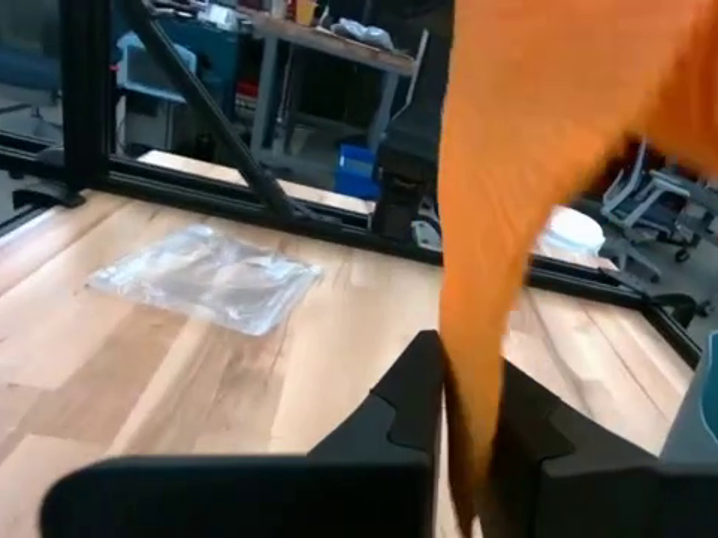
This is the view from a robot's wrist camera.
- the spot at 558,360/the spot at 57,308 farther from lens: the spot at 558,360
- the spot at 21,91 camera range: 241.0 centimetres
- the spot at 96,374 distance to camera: 33.6 centimetres
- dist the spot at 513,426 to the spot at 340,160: 212.7 centimetres
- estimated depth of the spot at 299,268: 52.2 centimetres
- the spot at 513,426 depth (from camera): 6.6 centimetres
